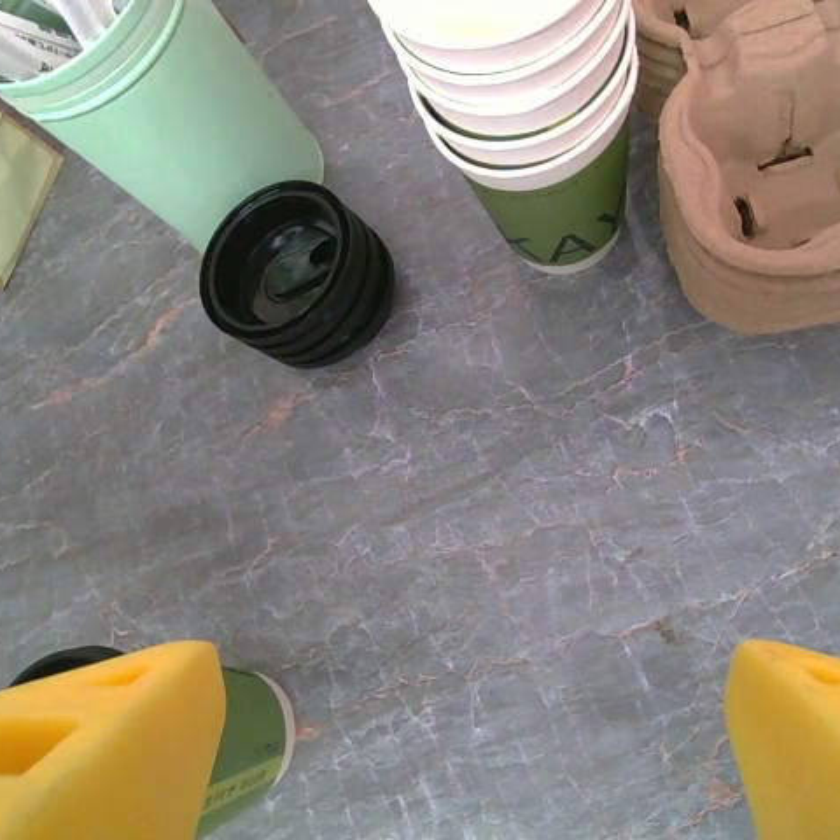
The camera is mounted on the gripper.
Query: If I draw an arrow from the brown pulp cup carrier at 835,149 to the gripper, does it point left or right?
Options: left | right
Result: left
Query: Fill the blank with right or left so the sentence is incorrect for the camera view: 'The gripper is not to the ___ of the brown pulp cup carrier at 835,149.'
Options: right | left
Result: left
